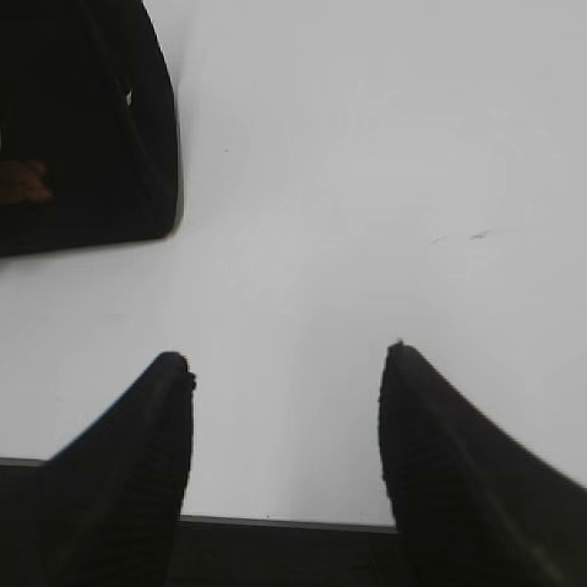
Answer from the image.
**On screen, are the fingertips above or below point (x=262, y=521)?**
above

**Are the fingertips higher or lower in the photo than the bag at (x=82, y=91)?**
lower

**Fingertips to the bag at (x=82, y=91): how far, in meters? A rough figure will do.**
0.25 m

